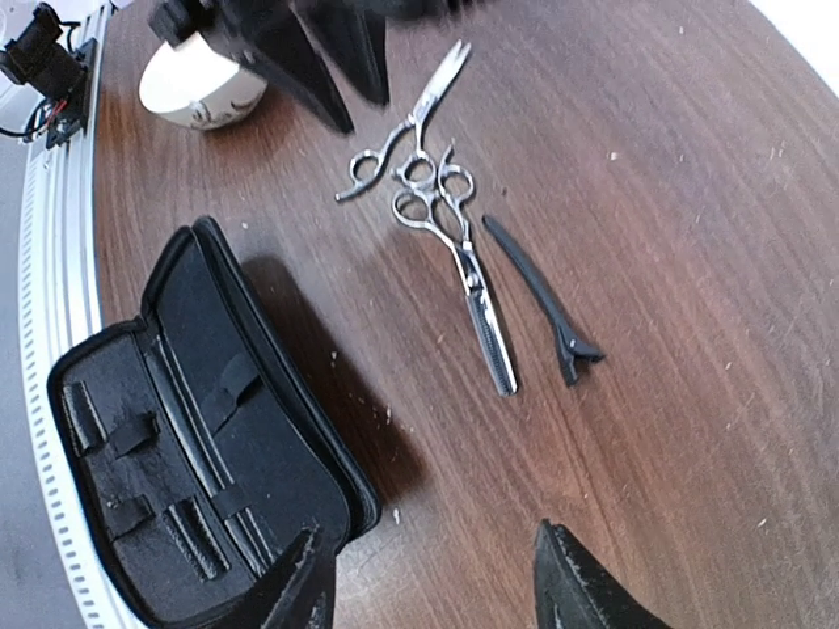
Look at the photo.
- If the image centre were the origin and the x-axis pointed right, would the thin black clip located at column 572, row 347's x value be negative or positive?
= positive
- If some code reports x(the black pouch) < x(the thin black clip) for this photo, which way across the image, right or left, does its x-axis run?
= right
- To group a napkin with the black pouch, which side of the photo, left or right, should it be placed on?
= left
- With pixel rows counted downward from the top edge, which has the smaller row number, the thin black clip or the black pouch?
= the thin black clip
